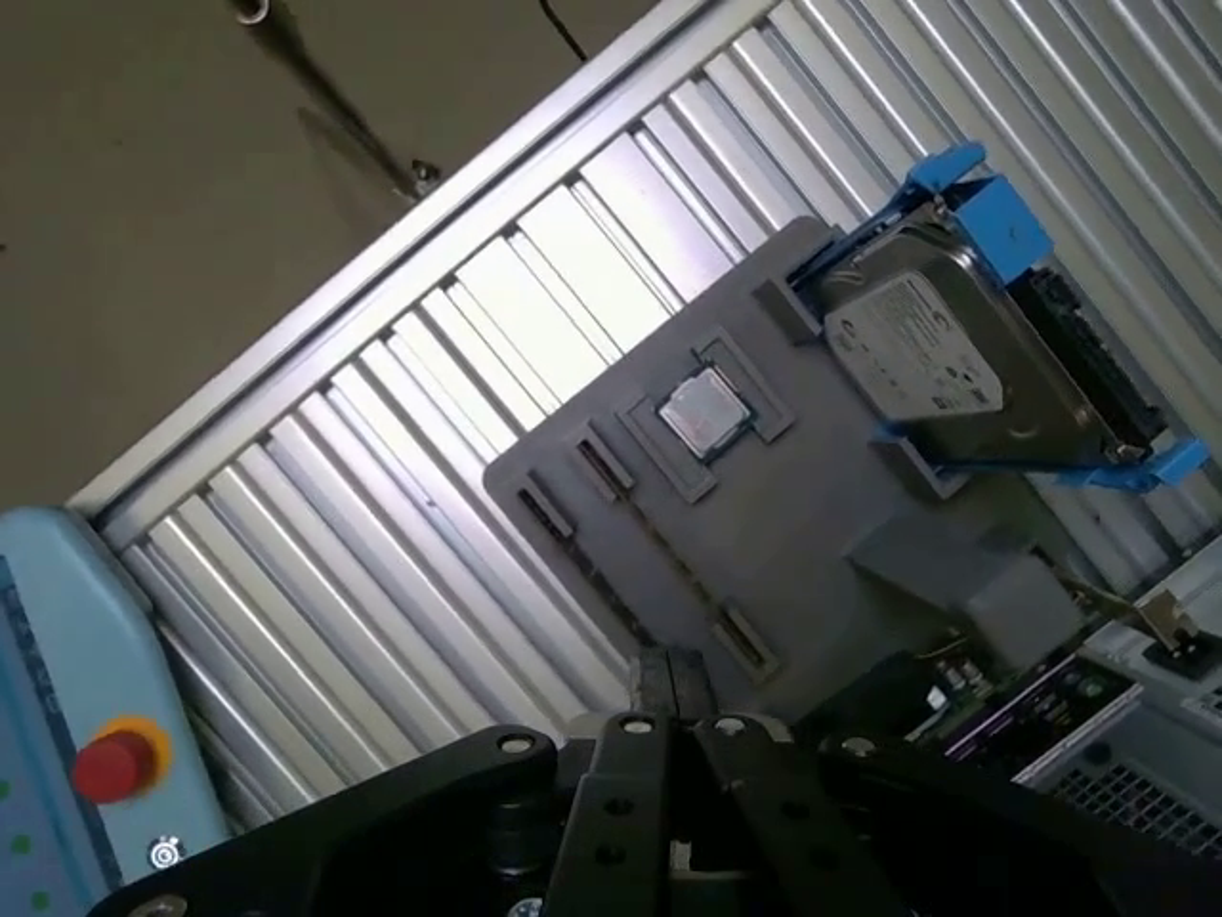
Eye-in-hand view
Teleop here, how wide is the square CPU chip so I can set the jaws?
About 3.4 cm.

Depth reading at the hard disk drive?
About 25.5 cm.

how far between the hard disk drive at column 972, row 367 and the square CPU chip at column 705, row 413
About 12.7 cm.

